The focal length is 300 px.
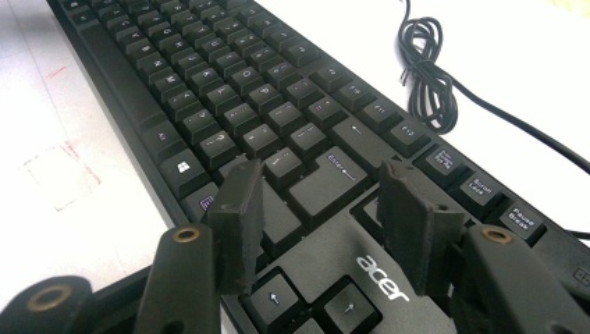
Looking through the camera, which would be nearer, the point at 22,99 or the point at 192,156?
the point at 192,156

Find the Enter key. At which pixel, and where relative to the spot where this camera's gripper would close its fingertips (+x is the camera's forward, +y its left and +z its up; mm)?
(334, 178), offset (23, -9, 1)

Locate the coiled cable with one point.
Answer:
(427, 68)

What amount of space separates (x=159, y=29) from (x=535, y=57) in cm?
27.7

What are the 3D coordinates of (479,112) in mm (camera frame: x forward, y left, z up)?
(192, -118, 35)

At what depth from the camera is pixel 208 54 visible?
18.8cm

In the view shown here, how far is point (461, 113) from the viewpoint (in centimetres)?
19.1

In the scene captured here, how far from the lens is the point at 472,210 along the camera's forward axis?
130mm

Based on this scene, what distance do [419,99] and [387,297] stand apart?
5.14 inches

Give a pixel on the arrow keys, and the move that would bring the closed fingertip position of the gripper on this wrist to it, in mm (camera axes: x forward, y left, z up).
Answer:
(274, 298), offset (-4, 16, -41)

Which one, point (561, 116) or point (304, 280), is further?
point (561, 116)

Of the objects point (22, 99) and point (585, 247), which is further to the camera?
point (22, 99)

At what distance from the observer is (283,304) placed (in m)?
0.108

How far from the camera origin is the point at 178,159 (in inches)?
5.65

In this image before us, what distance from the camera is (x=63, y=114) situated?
0.187m

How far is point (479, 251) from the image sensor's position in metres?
0.062

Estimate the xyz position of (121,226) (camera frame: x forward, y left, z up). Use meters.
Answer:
(0.144, 0.083, -0.029)

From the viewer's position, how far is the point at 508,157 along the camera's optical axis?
17.1 cm

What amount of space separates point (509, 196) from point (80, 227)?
19.8 centimetres

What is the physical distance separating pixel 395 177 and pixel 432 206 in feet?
0.060
